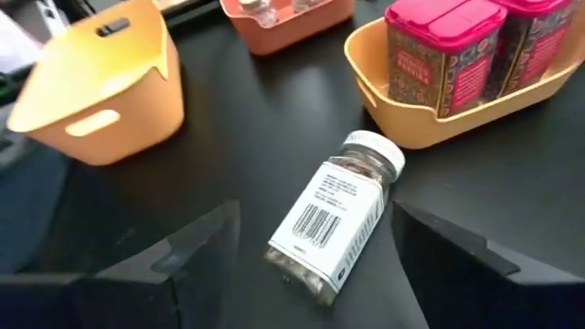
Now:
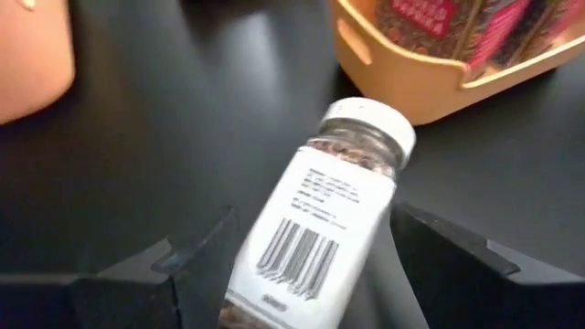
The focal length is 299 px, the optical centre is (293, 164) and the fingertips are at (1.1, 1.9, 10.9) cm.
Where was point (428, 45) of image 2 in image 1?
[423, 91]
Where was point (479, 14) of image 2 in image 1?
[445, 73]
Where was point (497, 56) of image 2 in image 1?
[486, 94]
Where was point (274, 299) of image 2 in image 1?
[299, 247]
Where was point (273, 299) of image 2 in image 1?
[299, 247]
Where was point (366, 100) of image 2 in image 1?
[368, 132]
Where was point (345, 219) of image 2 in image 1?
[347, 205]
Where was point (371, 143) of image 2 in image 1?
[371, 160]
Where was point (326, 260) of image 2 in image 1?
[332, 227]
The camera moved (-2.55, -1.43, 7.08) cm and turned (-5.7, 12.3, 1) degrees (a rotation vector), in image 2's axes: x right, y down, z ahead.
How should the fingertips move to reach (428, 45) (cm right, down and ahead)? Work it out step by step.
In image 1: (423, 91)
Lens distortion: small
With the camera's turn undone = (423, 91) rotated by (5.7, -12.3, -1) degrees = (353, 63)
Shift in x = 353 - 428 = -75 px
Pixels from centre = 353 - 293 = 60 px
Depth = (focal length × move right - pixels from centre × move ahead) / shift = (299 × (-2.55) - 60 × 7.08) / (-75) = (-762.45 - 424.8) / (-75) = -1187.25 / (-75) = 15.8 cm
Right of the camera = (x - centre x) × depth / focal length = (428 - 293) × 15.8 / 299 = 7.1 cm
Down from the camera = (y - centre y) × depth / focal length = (45 - 164) × 15.8 / 299 = -6.3 cm
Offset = (right, down, depth) - fingertips = (7.1, -6.3, 15.8) - (1.1, 1.9, 10.9) = (6.0, -8.2, 4.9) cm
Between the fingers? no
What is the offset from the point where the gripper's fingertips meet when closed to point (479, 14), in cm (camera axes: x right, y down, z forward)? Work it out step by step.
In image 1: (445, 73)
Lens distortion: small
With the camera's turn undone = (445, 73) rotated by (5.7, -12.3, -1) degrees = (373, 46)
Shift in x = 373 - 479 = -106 px
Pixels from centre = 373 - 293 = 80 px
Depth = (focal length × move right - pixels from centre × move ahead) / shift = (299 × (-2.55) - 80 × 7.08) / (-106) = (-762.45 - 566.4) / (-106) = -1328.85 / (-106) = 12.5 cm
Right of the camera ≈ 7.9 cm
Down from the camera ≈ -6.4 cm
Offset = (right, down, depth) - fingertips = (7.9, -6.4, 12.5) - (1.1, 1.9, 10.9) = (6.8, -8.3, 1.6) cm
Between the fingers? no
